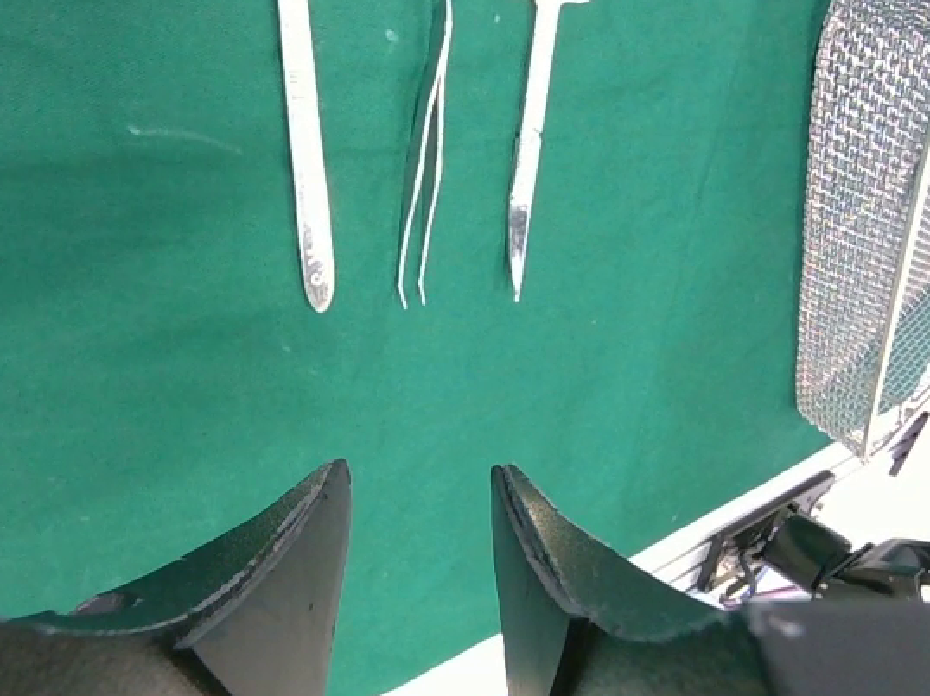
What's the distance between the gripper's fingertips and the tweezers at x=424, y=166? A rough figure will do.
~12cm
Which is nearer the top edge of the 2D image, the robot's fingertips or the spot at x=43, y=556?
the robot's fingertips
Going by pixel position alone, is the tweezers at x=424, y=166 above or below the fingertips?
above
